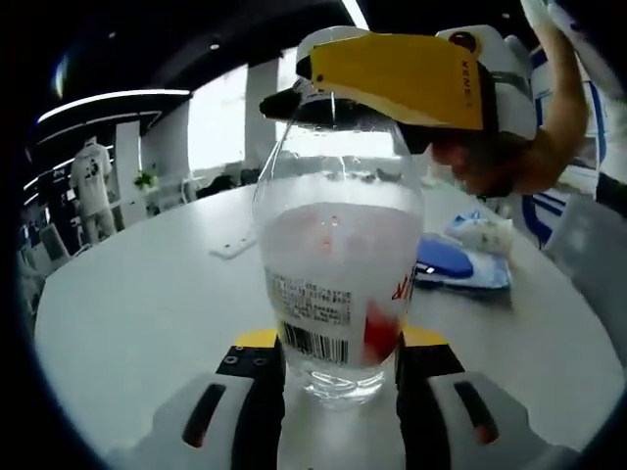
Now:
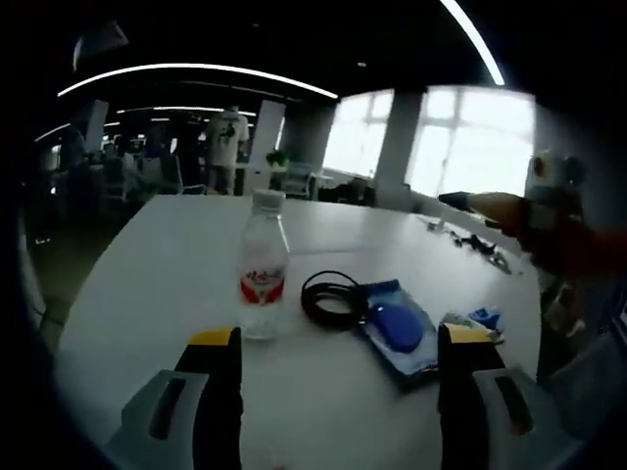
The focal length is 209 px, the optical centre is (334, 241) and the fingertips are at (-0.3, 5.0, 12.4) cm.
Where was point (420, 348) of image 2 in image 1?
[474, 264]
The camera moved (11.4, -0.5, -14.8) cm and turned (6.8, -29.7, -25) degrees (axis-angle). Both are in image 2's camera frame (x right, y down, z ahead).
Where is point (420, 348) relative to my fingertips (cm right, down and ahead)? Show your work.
Same point in image 1: (474, 264)
Lens distortion: too large to triangulate
Depth ≈ 25.5 cm
Right of the camera ≈ 12.6 cm
Down from the camera ≈ 15.5 cm
From the fingertips = (right, down, depth) - fingertips = (12.6, 15.5, 25.5) - (-0.3, 5.0, 12.4) = (12.9, 10.5, 13.1) cm
Would closing now pinch that exact spot? no
